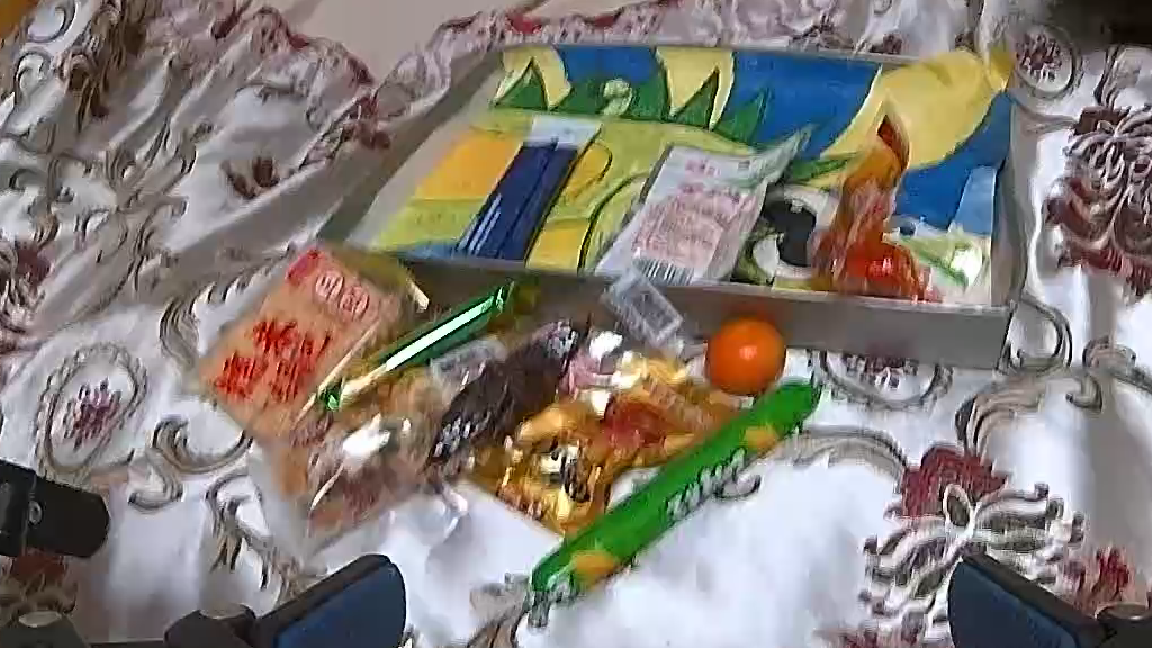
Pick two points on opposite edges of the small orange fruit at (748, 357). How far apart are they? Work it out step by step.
True size: about 3.4 cm
Endpoints: (705, 357), (785, 357)
Apparent size = 785 - 705 = 80 px
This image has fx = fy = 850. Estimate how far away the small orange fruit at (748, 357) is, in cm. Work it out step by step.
Distance from the camera = focal length * true size / apparent size = 850 * 3.4 / 80 = 36.1 cm
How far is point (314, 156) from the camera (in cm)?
58.9
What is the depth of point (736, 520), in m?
0.296
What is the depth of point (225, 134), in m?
0.564
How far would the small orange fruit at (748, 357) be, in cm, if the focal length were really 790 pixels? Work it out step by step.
Distance from the camera = focal length * true size / apparent size = 790 * 3.4 / 80 = 33.6 cm
